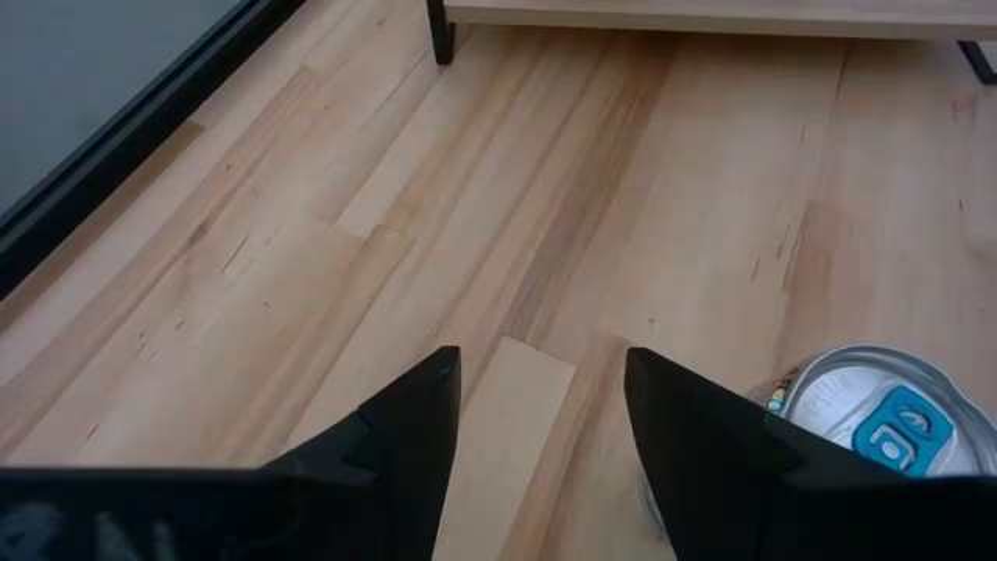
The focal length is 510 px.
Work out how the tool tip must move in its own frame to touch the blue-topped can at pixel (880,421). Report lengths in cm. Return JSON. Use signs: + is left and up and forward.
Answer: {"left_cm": -7.7, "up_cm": -1.3, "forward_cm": 0.1}
